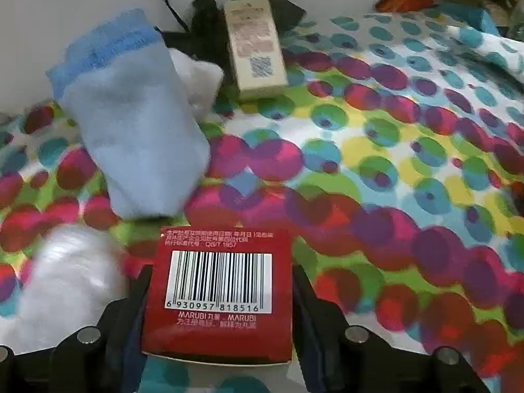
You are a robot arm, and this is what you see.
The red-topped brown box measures 43 millimeters across.
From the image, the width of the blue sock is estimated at 53 millimeters.
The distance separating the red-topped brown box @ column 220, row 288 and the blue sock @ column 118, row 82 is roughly 95 millimeters.
